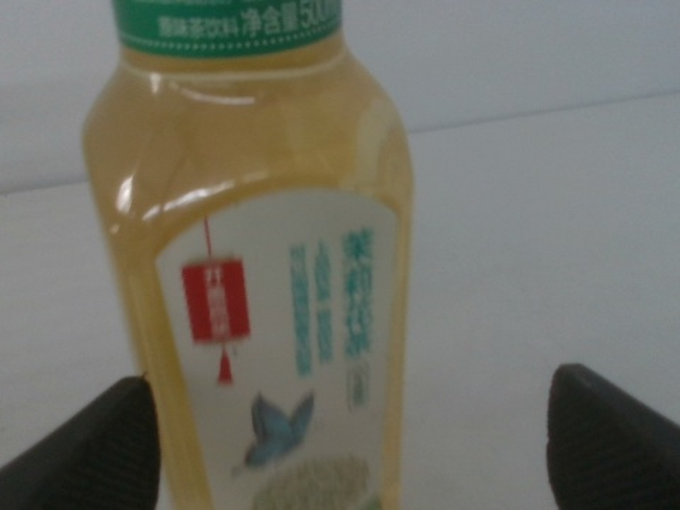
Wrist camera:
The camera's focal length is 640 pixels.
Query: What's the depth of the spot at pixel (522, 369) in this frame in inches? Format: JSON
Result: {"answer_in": 9.8}
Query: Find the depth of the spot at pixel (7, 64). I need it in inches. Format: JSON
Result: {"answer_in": 13.6}
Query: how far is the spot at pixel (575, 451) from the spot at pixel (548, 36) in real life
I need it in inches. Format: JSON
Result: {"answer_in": 15.1}
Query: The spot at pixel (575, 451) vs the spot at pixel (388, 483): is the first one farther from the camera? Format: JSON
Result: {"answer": false}
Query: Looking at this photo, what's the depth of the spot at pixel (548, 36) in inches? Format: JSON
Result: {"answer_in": 17.0}
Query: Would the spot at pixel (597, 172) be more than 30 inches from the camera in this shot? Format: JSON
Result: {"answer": false}
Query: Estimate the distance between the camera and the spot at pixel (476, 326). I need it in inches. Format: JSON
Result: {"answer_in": 10.6}
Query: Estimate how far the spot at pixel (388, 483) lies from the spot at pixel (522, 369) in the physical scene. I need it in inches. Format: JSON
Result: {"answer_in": 2.9}
